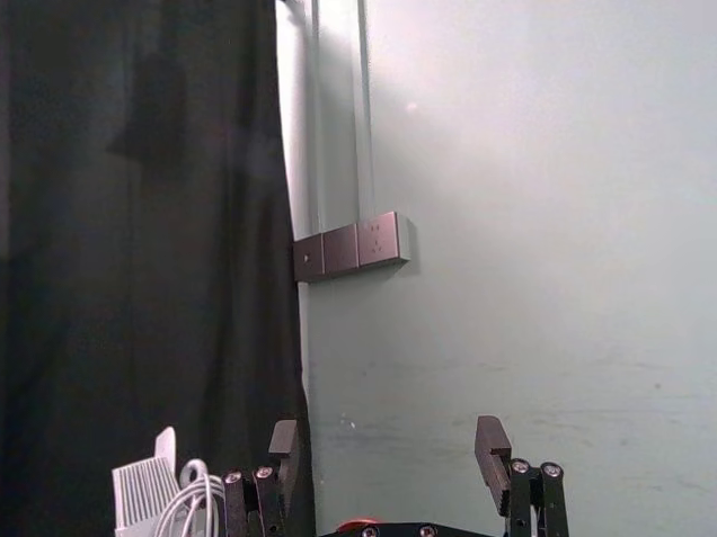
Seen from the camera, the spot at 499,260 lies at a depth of 0.70 metres.
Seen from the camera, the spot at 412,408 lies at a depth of 0.77 metres.
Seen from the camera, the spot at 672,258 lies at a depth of 0.56 metres.
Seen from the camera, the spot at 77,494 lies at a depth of 0.70 metres.
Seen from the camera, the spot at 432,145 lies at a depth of 0.79 metres.
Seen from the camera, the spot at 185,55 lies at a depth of 0.89 metres.
